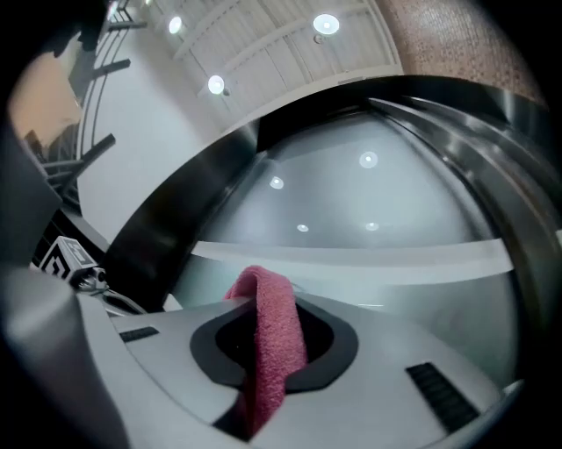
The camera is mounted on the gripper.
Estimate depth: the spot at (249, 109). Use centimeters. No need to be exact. 317 cm
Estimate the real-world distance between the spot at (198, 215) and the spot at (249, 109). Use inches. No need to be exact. 171 in
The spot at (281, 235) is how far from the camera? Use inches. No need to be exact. 10 in
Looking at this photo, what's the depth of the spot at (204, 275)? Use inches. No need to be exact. 11 in
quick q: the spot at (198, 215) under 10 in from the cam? No
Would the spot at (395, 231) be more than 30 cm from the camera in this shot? No
